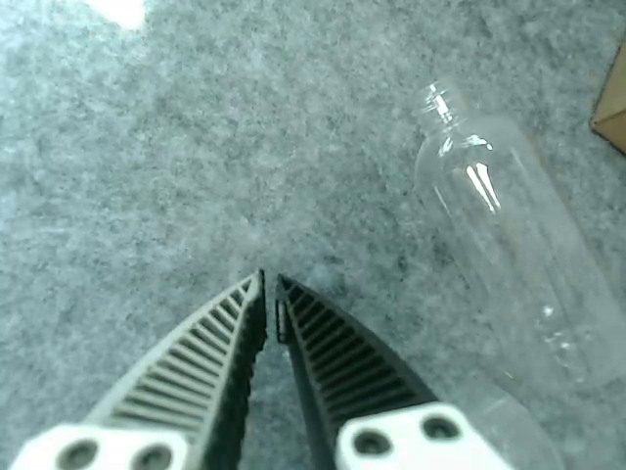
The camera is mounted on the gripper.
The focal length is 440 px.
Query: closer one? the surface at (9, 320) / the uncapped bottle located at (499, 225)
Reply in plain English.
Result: It's the surface at (9, 320).
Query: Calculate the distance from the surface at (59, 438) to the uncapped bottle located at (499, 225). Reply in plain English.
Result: Close to 5.8 inches.
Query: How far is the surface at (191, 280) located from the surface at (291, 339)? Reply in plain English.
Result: I'd say 1.7 inches.
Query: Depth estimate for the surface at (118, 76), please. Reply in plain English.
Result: It's roughly 5.5 inches from the lens.
